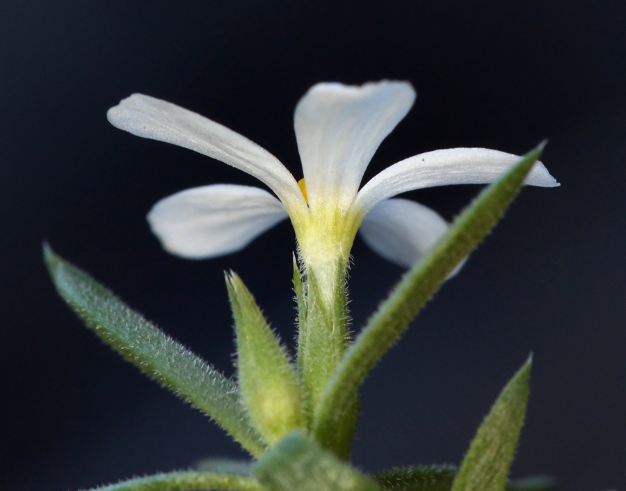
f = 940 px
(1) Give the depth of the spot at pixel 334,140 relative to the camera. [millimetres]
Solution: Its depth is about 36 millimetres.
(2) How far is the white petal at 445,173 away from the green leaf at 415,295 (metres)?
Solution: About 0.009 metres.
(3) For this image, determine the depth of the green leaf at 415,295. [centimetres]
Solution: The camera is 3.0 centimetres from the green leaf at 415,295.
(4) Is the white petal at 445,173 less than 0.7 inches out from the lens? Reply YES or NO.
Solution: NO
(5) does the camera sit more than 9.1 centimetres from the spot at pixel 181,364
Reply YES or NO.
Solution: NO
